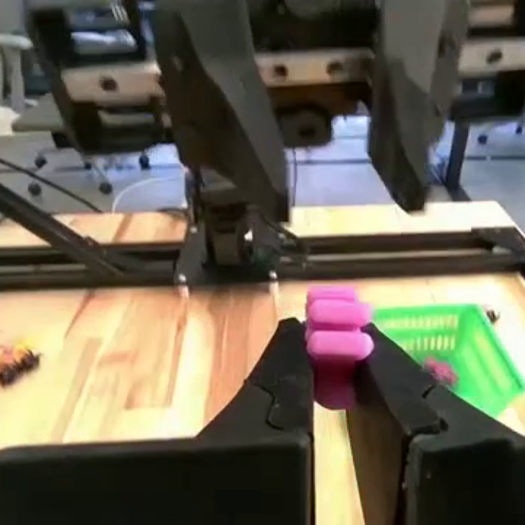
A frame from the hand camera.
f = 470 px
Prompt: What are the coordinates, in centimeters, of the small purple trinket in a camera-centered frame with axes x right, y up, z backward?
Response: (0.8, -1.6, -9.0)

